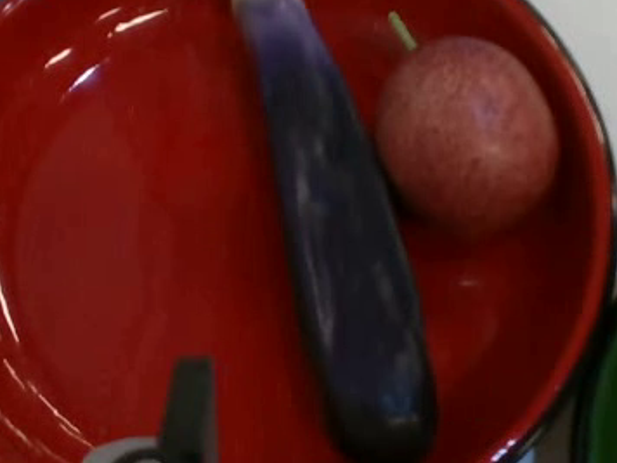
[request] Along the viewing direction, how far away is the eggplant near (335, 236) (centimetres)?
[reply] 33.5
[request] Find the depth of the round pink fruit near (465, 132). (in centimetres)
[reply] 32.5
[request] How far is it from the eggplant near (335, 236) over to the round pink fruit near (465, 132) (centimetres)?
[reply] 5.2
